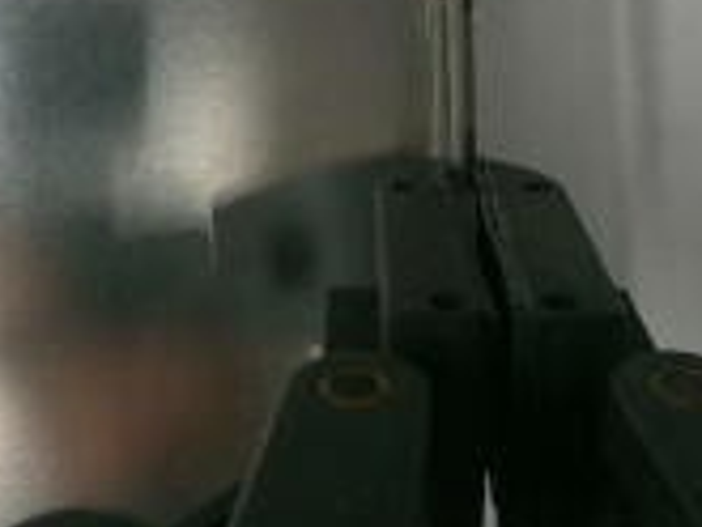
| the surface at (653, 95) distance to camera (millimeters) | 130 |
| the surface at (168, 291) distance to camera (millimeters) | 115 |
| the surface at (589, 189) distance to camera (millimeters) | 136 |
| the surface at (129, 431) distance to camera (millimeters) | 119 |
